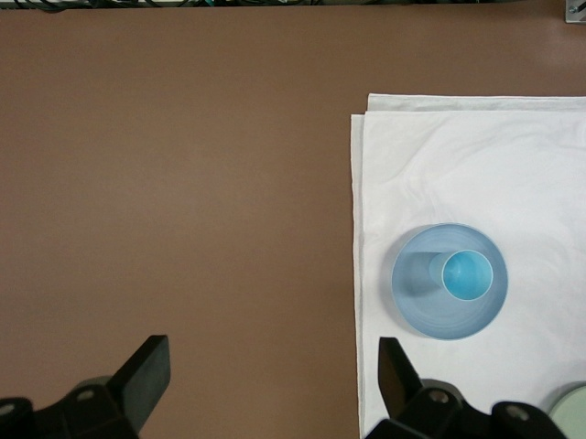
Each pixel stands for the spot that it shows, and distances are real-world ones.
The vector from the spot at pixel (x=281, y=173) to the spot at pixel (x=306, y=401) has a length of 404 mm.
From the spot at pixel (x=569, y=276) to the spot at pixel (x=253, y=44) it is 684 mm.
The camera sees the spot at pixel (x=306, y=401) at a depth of 624 mm.
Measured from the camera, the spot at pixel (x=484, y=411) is 613 mm away.
